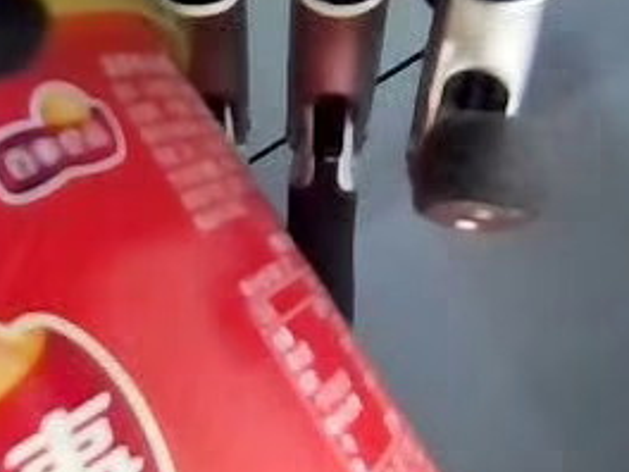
How far back from the lens is the spot at pixel [32, 277]?
It's about 7.6 cm away.
In the actual world, the spot at pixel [127, 427] is how far from the spot at pixel [356, 396]?
Somewhere around 2.7 cm.
Depth estimate for the spot at pixel [356, 396], please.
It's about 8.7 cm away.
What's the camera depth reading for the spot at pixel [32, 261]?
About 7.6 cm.
Estimate the camera's range to the spot at pixel [117, 337].
The camera is 7.7 cm from the spot at pixel [117, 337].
I need to know: is the spot at pixel [127, 427] nearer the camera than the spot at pixel [341, 3] is?
yes
From the spot at pixel [117, 337], how far is the spot at pixel [341, 3]?
Roughly 7.2 cm.
